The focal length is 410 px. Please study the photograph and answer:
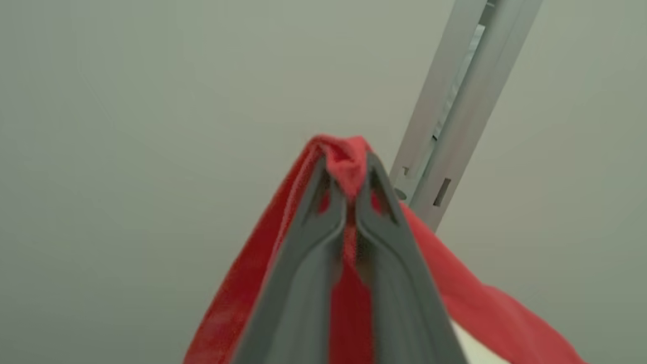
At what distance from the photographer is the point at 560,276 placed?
20.20 inches

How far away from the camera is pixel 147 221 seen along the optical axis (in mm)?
416

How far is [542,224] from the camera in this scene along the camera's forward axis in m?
0.473

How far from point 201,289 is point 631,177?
0.514 m

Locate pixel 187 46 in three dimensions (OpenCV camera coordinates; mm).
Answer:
(-118, -118, 343)

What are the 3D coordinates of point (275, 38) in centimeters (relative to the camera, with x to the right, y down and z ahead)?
(-4.2, -12.8, 34.7)

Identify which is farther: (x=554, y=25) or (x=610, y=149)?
(x=610, y=149)

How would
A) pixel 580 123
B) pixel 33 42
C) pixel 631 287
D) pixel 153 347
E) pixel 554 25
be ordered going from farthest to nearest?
pixel 631 287, pixel 153 347, pixel 580 123, pixel 554 25, pixel 33 42

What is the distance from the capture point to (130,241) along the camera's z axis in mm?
425

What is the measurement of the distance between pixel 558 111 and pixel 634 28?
11.0cm

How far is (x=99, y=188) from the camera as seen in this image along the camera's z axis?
1.294 ft

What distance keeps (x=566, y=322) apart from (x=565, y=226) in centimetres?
16.1

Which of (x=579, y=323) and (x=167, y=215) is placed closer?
(x=167, y=215)

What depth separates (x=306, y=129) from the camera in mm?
390

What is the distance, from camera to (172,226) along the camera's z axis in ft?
1.384

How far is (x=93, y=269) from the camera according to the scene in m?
0.434

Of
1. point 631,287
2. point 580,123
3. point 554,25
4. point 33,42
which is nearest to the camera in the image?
point 33,42

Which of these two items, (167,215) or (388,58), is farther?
(167,215)

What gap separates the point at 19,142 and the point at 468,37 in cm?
42.7

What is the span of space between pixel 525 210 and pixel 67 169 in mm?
483

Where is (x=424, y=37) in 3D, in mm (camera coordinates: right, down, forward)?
(94, -135, 361)

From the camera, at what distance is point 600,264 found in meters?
0.512

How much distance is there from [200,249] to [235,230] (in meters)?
0.043
